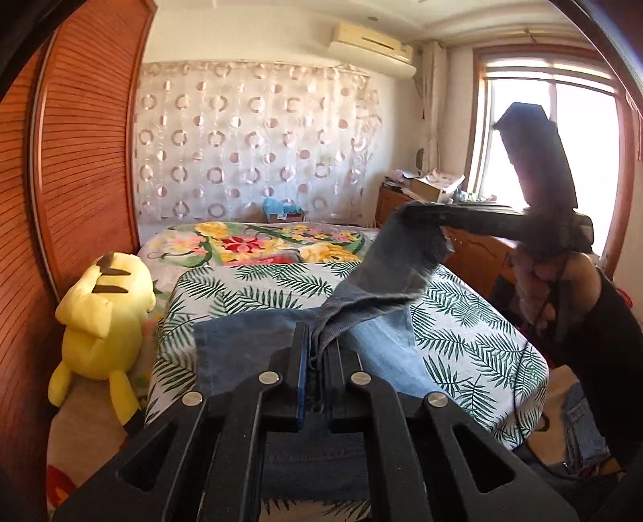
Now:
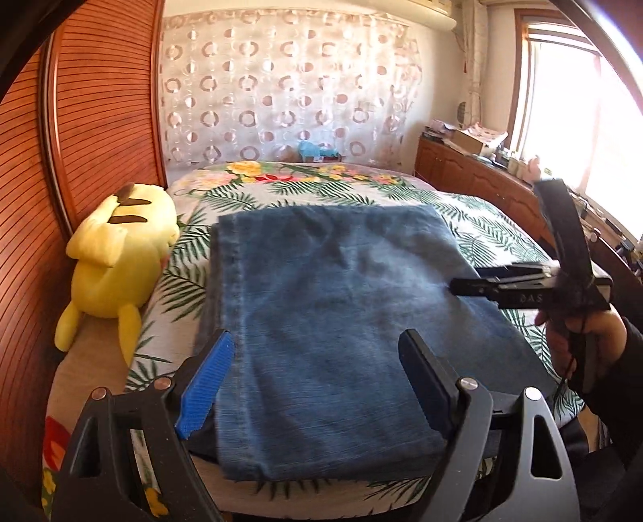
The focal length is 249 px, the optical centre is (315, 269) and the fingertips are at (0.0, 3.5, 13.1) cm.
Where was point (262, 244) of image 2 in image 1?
[235, 350]
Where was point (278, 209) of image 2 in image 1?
[245, 310]
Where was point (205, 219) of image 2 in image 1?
[184, 307]
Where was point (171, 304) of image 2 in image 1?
[169, 385]
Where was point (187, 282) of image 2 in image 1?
[178, 367]
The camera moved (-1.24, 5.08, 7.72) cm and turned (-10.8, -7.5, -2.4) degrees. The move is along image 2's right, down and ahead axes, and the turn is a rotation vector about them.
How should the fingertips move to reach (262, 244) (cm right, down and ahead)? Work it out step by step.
Same point in image 1: (235, 350)
Lens distortion: too large to triangulate
Depth ≈ 22.0 cm
Right of the camera = (x - centre x) * depth / focal length = (262 - 315) * 22.0 / 249 = -4.7 cm
Down from the camera = (y - centre y) * depth / focal length = (244 - 269) * 22.0 / 249 = -2.2 cm
From the fingertips = (right, down, depth) - fingertips = (-4.7, -2.2, 22.0) - (0.0, 3.5, 13.1) = (-4.7, -5.7, 8.9) cm
Between the fingers? no
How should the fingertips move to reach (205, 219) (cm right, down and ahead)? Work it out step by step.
Same point in image 1: (184, 307)
Lens distortion: too large to triangulate
Depth ≈ 31.8 cm
Right of the camera ≈ -15.3 cm
Down from the camera ≈ -6.9 cm
From the fingertips = (right, down, depth) - fingertips = (-15.3, -6.9, 31.8) - (0.0, 3.5, 13.1) = (-15.3, -10.4, 18.7) cm
Between the fingers? no
